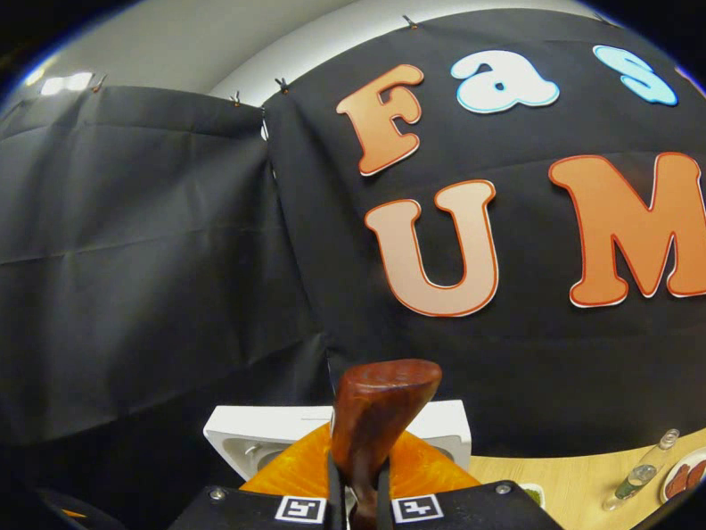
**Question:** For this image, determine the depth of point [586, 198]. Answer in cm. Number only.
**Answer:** 38.8

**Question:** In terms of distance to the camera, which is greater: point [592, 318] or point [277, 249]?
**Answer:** point [277, 249]

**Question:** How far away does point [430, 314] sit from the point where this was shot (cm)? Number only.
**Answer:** 64.0

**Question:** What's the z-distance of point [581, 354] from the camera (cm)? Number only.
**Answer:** 40.8

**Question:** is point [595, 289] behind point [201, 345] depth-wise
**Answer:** no

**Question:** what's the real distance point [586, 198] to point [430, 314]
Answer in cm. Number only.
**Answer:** 45.6

